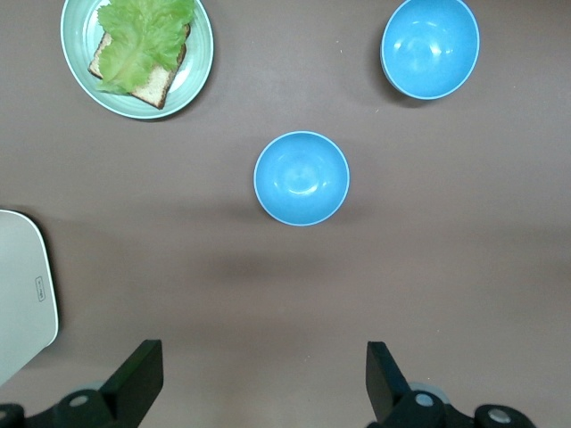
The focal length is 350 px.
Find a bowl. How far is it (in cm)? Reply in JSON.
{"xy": [302, 169], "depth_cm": 52.2}
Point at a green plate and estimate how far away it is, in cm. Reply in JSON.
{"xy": [82, 31], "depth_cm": 46.9}
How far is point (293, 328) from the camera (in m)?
0.596
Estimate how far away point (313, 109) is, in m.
0.520
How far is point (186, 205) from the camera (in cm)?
54.1
